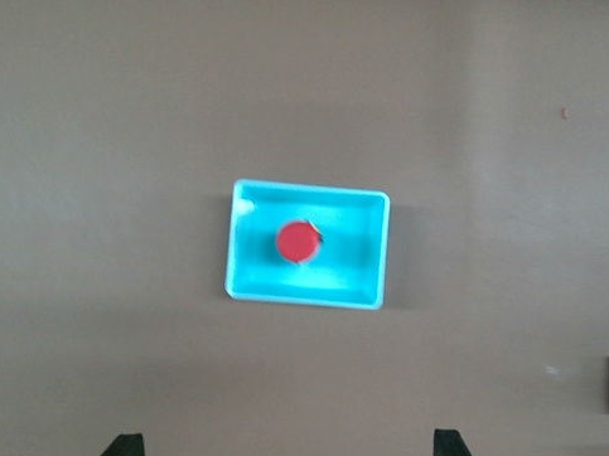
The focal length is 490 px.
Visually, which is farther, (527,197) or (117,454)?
(527,197)

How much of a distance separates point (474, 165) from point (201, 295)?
32.3 cm

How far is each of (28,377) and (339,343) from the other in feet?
1.113

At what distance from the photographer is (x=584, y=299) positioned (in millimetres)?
506

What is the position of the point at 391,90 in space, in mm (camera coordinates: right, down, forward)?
(93, -146, 526)

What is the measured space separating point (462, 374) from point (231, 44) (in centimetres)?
43.1

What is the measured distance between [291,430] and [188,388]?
0.393 ft

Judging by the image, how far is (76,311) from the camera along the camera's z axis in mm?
529

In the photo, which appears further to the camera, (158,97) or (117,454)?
(158,97)

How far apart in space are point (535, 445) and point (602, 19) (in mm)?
462

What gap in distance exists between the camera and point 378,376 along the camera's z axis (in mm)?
512

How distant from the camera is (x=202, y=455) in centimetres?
51.5

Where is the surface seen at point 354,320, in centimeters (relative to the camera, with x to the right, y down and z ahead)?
(5.4, 9.9, 51.6)

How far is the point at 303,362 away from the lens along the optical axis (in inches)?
20.31

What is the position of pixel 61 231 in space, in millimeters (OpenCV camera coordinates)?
(-262, 4, 534)

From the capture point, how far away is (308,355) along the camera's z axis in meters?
0.516

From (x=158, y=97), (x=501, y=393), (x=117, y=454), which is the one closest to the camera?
(x=117, y=454)

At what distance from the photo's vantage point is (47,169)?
1.765 ft

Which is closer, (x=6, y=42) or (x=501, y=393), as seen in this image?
(x=501, y=393)

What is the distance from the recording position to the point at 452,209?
1.696 ft

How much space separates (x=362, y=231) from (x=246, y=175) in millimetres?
137

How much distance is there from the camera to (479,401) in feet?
1.658

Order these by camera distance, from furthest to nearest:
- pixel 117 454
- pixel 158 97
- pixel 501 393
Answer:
pixel 158 97 > pixel 501 393 > pixel 117 454
